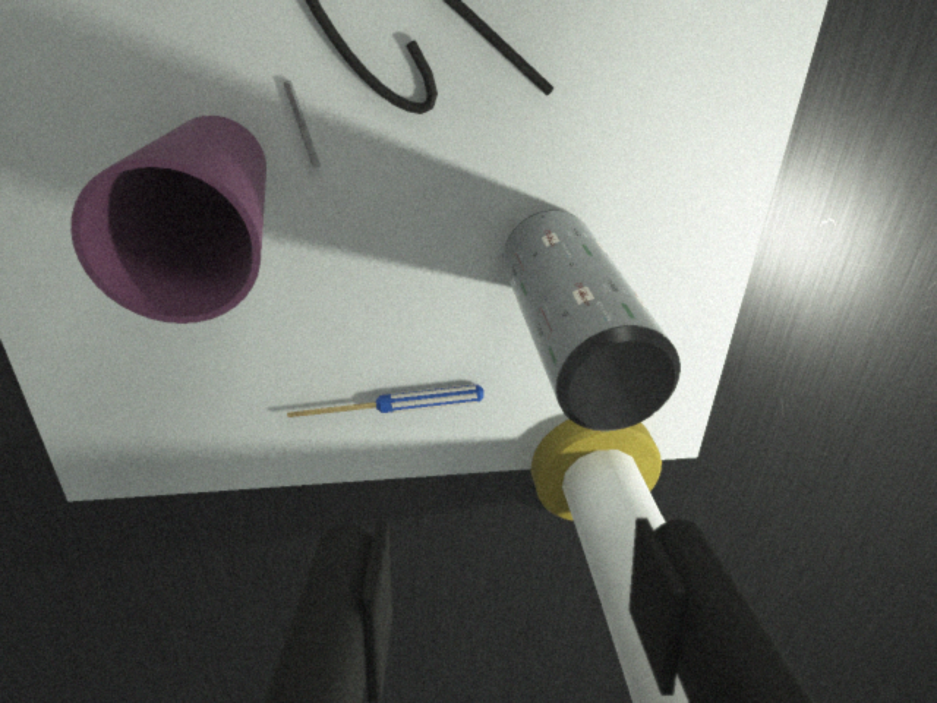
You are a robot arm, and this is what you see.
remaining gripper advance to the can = 16 cm
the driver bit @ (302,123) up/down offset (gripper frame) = 8 cm up
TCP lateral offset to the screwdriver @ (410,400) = 4 cm left
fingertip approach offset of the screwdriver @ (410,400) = 29 cm
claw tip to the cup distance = 26 cm
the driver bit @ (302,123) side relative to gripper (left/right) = left
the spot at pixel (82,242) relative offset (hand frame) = 15 cm left, 4 cm up, 14 cm forward
